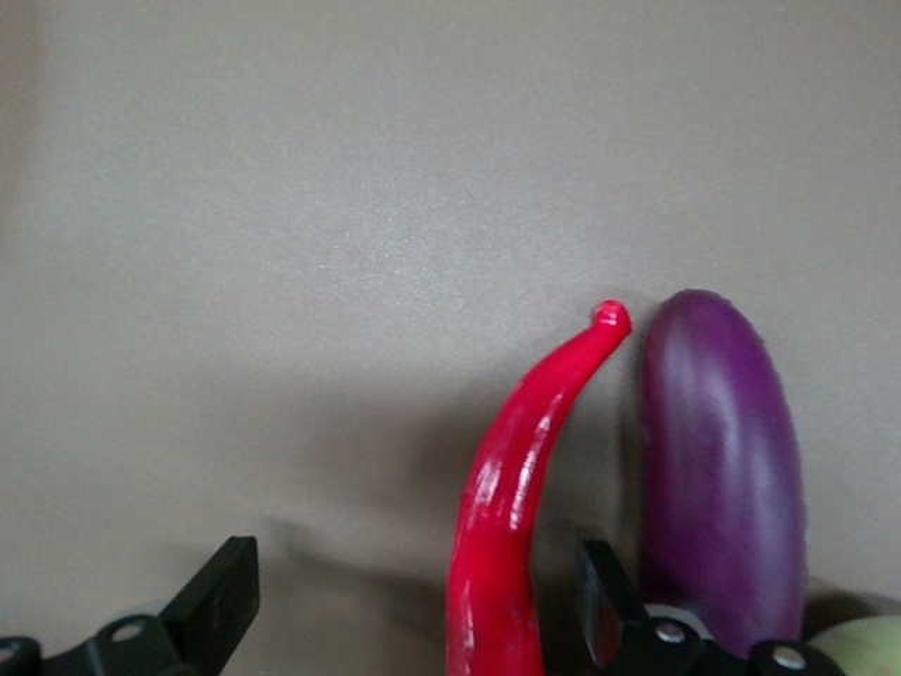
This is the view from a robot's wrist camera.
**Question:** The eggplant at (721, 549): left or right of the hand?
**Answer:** right

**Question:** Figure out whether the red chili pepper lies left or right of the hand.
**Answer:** right

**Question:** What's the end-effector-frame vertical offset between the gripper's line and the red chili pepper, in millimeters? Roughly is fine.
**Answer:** down 3

